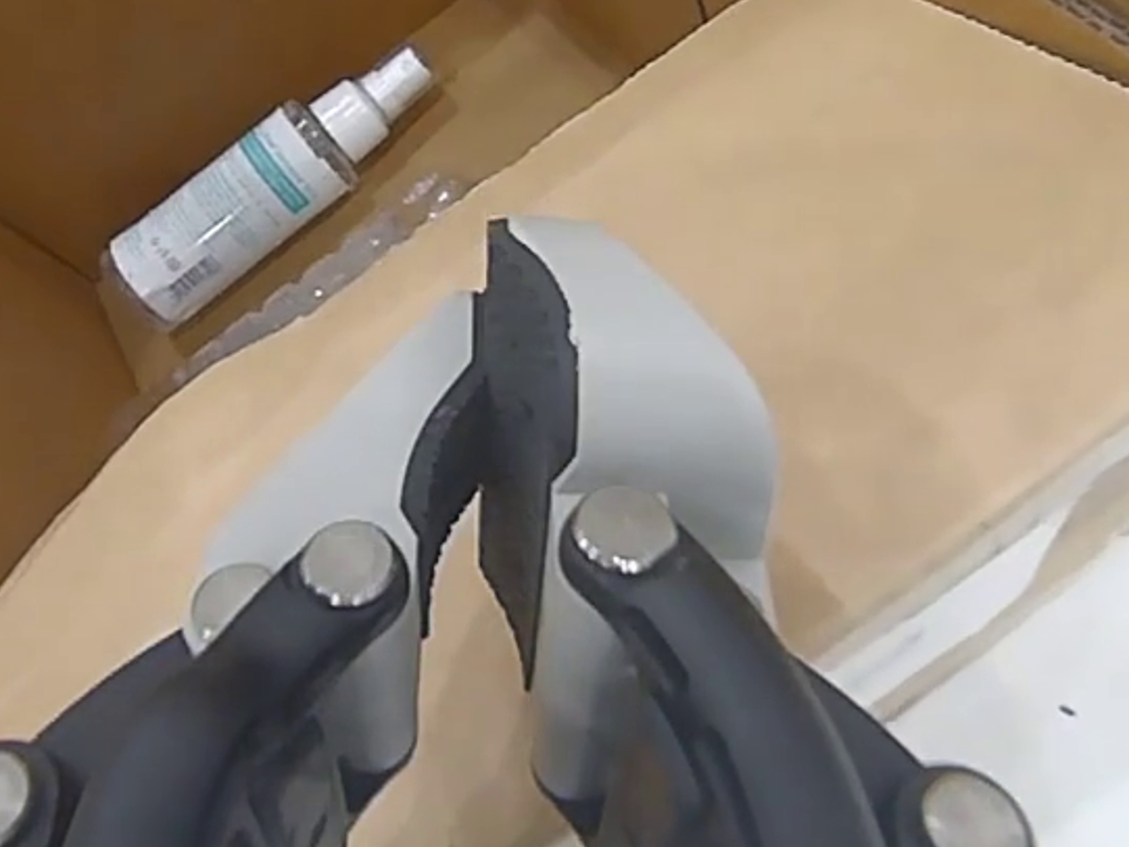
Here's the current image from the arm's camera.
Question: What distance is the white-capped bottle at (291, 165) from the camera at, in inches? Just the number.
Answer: 14.0

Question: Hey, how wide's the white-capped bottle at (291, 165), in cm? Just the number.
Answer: 3.9

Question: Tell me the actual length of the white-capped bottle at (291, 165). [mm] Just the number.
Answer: 133

